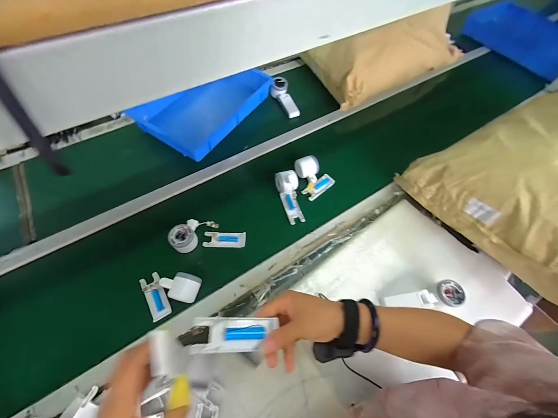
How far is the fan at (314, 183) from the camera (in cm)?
69.8
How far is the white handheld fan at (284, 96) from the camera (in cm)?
86.2
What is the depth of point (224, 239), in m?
0.609
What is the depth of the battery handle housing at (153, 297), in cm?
54.0
